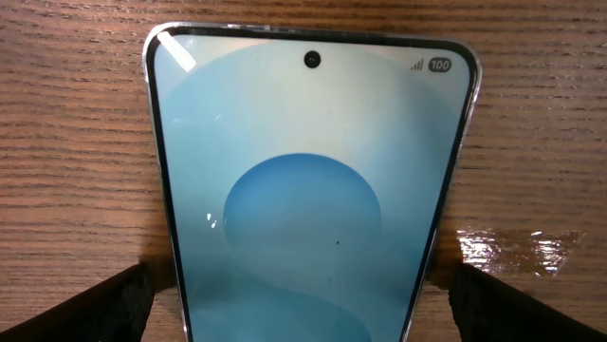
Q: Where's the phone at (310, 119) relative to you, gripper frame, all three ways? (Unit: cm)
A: It needs 0.3 centimeters right, 5.1 centimeters up and 0.1 centimeters forward.
